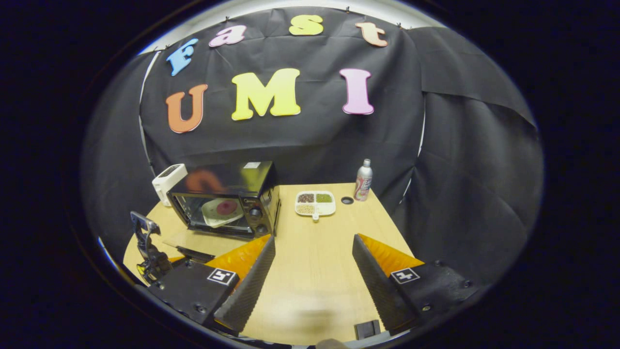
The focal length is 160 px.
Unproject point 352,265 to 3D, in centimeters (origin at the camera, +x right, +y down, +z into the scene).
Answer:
(10.8, 26.7, 34.4)

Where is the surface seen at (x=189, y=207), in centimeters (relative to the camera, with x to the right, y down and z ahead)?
(-43.8, 11.8, 41.6)

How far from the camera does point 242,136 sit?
69.9 cm

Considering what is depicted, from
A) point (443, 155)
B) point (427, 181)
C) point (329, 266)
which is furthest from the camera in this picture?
point (427, 181)

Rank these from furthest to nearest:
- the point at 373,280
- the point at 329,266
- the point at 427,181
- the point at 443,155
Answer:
the point at 427,181
the point at 443,155
the point at 329,266
the point at 373,280

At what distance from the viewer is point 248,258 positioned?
9.7 cm

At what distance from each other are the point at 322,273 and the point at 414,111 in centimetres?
93.9

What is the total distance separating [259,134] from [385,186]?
786 mm

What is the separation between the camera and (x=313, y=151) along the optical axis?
2.498ft

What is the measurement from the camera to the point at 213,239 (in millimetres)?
411

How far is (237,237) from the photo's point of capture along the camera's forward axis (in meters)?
0.419

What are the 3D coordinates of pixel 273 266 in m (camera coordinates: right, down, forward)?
(-0.104, 0.270, 0.345)

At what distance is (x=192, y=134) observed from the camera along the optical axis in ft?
2.111

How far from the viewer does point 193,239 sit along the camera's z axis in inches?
15.54

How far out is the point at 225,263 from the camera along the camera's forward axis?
0.269 ft

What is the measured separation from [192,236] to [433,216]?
1.111 metres

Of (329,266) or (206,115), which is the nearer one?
(329,266)

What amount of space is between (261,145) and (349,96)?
51.8 centimetres

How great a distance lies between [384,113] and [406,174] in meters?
0.439

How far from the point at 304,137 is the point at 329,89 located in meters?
0.300

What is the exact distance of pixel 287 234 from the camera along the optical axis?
1.519ft

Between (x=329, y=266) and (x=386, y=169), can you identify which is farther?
(x=386, y=169)

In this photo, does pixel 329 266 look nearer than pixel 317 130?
Yes
